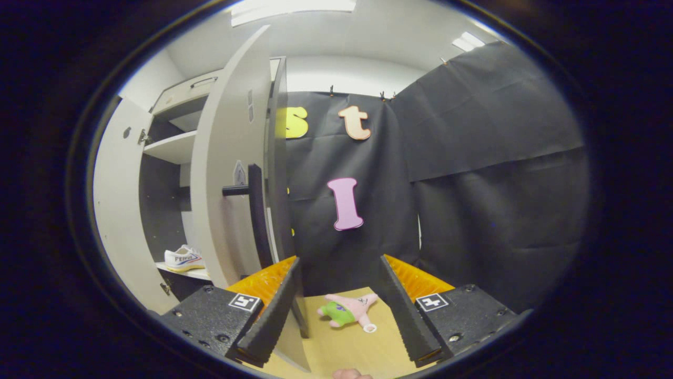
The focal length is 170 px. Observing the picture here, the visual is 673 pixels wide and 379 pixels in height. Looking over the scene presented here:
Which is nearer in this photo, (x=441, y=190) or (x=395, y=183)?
(x=441, y=190)

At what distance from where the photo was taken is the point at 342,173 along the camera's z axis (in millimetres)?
917

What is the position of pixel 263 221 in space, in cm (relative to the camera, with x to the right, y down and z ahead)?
(-6.1, 2.6, 12.7)

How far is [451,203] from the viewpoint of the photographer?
70.2 cm

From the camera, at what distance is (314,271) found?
0.84m

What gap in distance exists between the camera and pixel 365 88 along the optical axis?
3.366 feet

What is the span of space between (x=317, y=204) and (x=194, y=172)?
2.598 ft

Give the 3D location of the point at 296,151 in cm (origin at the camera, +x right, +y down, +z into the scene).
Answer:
(-22.8, -26.6, 88.6)

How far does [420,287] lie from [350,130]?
100.0 cm

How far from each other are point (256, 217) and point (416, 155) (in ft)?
3.11

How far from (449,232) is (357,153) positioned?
72.4 cm

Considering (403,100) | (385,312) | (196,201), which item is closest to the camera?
(196,201)

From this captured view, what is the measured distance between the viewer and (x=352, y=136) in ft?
3.10

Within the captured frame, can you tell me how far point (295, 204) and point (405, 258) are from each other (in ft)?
2.49

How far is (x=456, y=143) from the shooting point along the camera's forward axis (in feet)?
2.03

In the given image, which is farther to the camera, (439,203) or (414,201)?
(414,201)

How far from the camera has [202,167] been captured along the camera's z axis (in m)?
0.09

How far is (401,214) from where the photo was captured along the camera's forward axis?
92.8 cm

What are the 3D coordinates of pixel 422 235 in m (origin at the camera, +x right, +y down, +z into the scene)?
(0.515, 0.286, 0.890)

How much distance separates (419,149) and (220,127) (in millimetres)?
952

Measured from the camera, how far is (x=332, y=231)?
87.6cm

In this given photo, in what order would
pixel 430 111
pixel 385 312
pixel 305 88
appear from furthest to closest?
1. pixel 305 88
2. pixel 430 111
3. pixel 385 312

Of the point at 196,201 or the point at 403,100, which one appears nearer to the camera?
the point at 196,201
